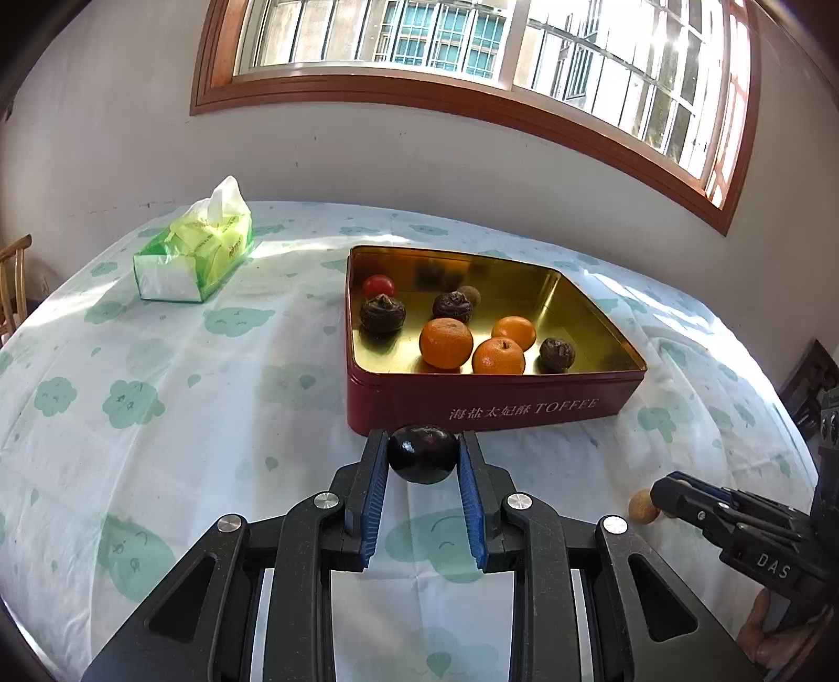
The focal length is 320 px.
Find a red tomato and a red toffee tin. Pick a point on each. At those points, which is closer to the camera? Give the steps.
Red tomato: pixel (379, 286), depth: about 28.5 cm
Red toffee tin: pixel (493, 404), depth: about 18.9 cm
Depths: 18.9 < 28.5
Closer: red toffee tin
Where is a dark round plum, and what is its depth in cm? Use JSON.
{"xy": [422, 453], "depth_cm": 11.0}
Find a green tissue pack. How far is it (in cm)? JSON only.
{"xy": [197, 252], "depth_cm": 23.8}
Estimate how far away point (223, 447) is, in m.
0.16
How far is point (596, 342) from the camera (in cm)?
28.7
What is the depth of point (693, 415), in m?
0.25
